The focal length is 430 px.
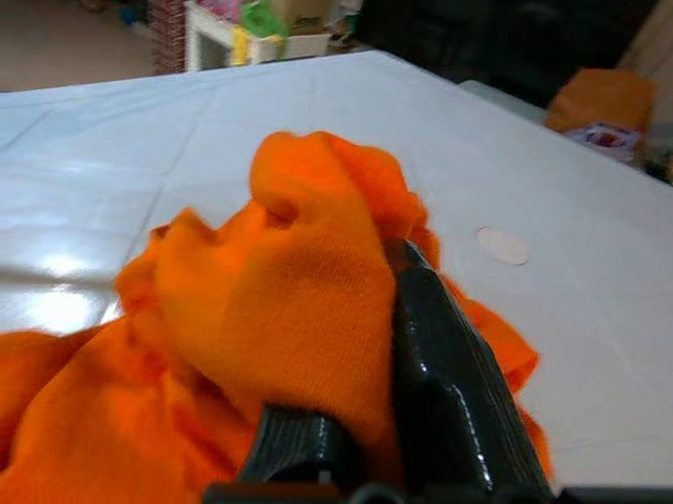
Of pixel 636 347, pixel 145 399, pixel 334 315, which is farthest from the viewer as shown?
pixel 636 347

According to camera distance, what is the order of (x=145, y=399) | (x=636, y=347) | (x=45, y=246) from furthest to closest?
1. (x=636, y=347)
2. (x=45, y=246)
3. (x=145, y=399)

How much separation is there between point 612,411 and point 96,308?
298 mm

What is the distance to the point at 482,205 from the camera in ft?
1.348

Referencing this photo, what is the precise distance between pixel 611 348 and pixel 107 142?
40.1 centimetres

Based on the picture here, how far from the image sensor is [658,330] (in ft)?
1.090

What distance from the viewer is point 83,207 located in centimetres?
27.0

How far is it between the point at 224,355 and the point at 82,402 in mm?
87

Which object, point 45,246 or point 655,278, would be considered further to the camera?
point 655,278

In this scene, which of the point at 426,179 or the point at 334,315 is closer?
the point at 334,315

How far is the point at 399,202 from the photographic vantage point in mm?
95

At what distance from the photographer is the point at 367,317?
0.061 m

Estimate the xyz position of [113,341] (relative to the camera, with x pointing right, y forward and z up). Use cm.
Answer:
(-7.5, 14.3, -3.2)

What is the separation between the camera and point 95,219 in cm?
26.5

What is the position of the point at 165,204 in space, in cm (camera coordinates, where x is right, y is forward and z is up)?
(-11.6, 29.3, 2.8)

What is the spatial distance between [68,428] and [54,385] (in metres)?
0.017

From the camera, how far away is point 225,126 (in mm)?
398

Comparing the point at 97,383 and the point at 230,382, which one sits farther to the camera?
the point at 97,383

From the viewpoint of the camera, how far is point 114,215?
27.3 centimetres

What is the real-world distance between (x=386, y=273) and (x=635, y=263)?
17.05 inches

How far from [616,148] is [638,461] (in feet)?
3.938

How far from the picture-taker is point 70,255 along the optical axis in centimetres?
24.0

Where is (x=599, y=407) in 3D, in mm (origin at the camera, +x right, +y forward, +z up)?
(158, 256, -98)
